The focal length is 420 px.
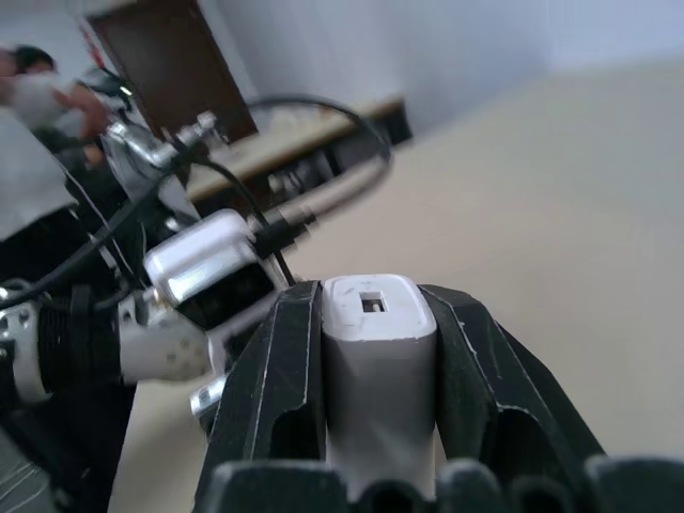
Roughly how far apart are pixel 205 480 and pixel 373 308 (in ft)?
0.148

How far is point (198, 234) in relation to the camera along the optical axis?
18.8 centimetres

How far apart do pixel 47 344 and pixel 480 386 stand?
10.67 inches

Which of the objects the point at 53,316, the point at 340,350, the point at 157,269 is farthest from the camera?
the point at 53,316

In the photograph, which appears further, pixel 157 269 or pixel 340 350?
pixel 157 269

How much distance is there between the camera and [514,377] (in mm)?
63

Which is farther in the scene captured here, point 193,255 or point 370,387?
point 193,255

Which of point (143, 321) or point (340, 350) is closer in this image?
point (340, 350)

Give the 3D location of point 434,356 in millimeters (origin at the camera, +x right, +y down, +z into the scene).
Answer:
(18, 18, 77)

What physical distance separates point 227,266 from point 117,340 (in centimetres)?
12.9

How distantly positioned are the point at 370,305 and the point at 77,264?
20.2 centimetres

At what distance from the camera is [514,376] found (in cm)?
6.3

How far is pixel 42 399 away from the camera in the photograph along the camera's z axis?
258 mm

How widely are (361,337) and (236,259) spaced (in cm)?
12.0

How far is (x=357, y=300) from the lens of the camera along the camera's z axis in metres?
0.087

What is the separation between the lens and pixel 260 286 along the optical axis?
20.8 cm

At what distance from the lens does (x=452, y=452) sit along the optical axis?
69 mm

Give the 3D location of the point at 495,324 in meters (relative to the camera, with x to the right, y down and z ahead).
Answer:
(0.027, 0.012, 0.072)

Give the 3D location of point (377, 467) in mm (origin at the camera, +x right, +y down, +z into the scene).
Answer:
(8, 42, 83)

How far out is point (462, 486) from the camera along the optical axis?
5.0 cm

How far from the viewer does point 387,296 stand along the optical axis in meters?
0.088

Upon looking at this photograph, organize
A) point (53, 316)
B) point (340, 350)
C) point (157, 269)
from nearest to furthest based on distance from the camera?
1. point (340, 350)
2. point (157, 269)
3. point (53, 316)

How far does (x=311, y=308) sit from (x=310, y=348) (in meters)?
0.012
